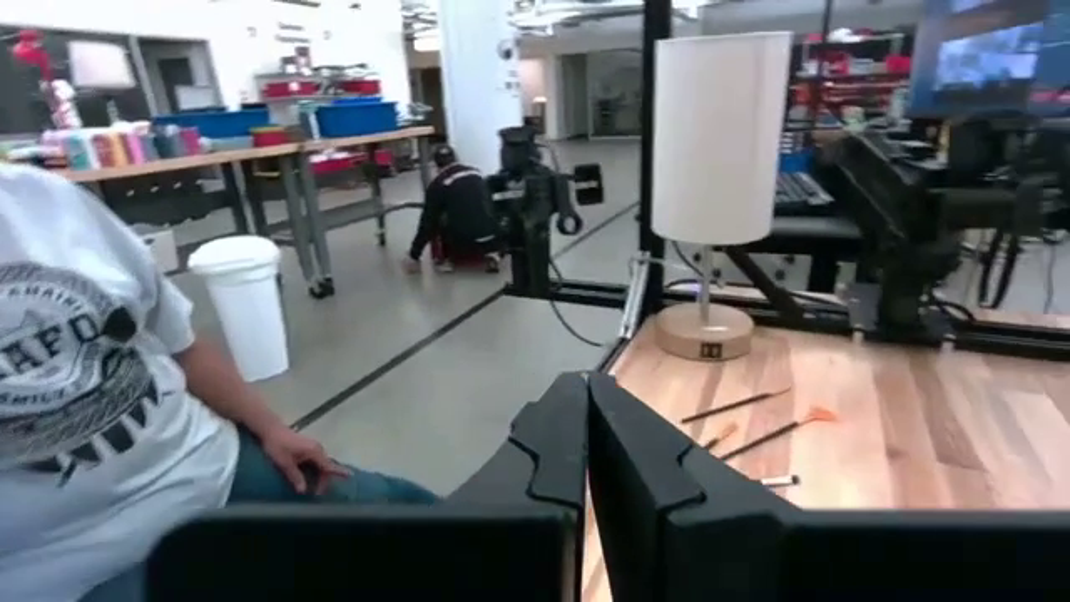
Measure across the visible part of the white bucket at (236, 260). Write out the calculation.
Physical size ≈ 70.4 cm
Opposite edges: (224, 238), (287, 367)
Size in the image = √((287 - 224)² + (367 - 238)²) = 144 px
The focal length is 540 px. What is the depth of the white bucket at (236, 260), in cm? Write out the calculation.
Distance = focal length · physical size / size in the image = 540 · 70.4 / 144 = 264.0 cm
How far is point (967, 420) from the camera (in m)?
0.589
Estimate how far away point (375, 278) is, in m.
4.072
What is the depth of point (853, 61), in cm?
459.5
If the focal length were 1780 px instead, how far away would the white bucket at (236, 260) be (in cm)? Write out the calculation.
Distance = focal length · physical size / size in the image = 1780 · 70.4 / 144 = 870.2 cm
